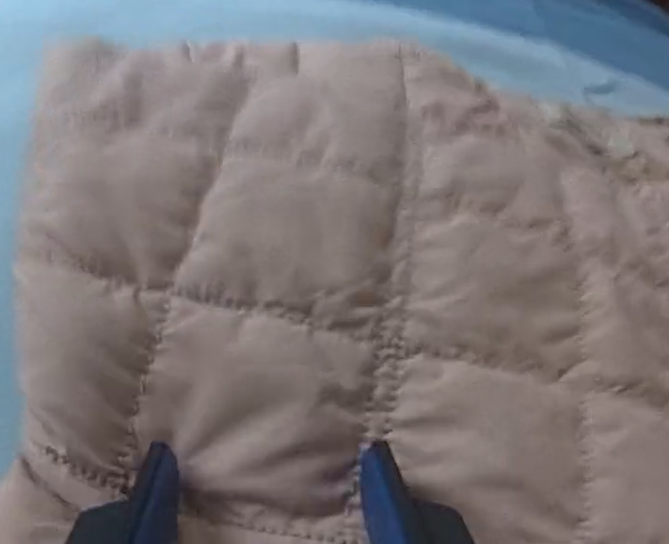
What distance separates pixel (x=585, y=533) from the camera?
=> 13.2 cm
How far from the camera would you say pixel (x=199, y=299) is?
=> 14.7 cm
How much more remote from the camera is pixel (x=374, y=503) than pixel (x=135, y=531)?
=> 2.5 cm
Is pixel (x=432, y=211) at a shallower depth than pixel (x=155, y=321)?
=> no
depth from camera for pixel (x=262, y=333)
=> 14.5 cm
